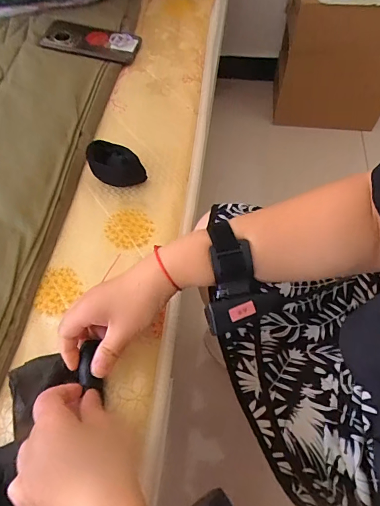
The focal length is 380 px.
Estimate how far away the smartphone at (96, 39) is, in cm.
66.6
